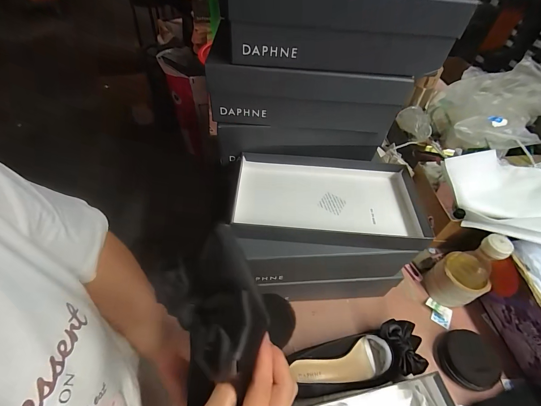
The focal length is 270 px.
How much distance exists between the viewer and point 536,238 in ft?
1.591

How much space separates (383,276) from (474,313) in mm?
237

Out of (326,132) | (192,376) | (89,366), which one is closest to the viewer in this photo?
(89,366)

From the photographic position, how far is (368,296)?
0.559m

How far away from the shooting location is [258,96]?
1.343 ft

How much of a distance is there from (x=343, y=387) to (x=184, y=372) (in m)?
0.250

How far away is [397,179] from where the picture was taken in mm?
524

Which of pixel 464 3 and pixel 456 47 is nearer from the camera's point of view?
pixel 464 3

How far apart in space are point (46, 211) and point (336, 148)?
1.401 ft

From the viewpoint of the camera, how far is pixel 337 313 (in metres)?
0.559

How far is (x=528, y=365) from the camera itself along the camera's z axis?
18.89 inches

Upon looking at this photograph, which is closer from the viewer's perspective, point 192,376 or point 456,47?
point 192,376

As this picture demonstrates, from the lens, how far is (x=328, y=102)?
1.369 ft

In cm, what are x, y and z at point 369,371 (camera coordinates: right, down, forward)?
(16.9, 28.9, 47.1)

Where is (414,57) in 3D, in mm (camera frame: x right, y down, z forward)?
(197, -198, 375)

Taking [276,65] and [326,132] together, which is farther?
[326,132]

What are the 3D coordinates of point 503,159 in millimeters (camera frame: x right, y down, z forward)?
(603, -114, 711)

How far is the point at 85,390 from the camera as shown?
0.233m

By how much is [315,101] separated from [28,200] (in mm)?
367

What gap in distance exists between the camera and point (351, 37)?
0.355 meters

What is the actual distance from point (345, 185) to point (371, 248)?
136 mm

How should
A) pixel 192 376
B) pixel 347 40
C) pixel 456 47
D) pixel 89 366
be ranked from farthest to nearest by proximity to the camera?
pixel 456 47, pixel 347 40, pixel 192 376, pixel 89 366

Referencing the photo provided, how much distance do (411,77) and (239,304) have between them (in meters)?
0.394
